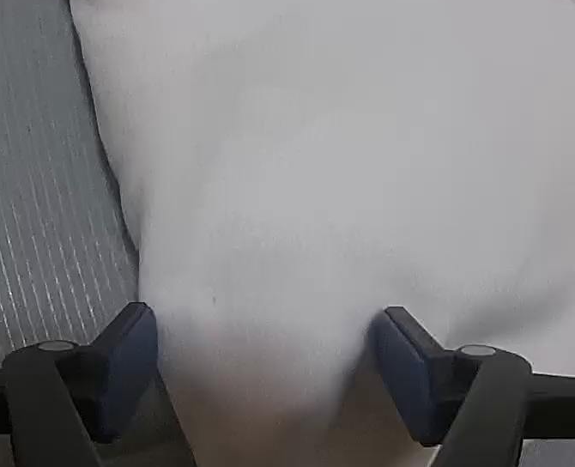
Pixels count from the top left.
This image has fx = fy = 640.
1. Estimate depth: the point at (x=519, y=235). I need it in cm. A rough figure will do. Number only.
18
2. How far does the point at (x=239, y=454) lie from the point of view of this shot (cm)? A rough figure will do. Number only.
17
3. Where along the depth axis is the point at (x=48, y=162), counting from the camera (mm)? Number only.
200
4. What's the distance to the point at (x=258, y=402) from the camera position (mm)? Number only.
160
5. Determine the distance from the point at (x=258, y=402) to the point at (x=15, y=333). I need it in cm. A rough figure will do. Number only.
8
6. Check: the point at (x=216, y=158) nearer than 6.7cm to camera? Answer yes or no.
No.
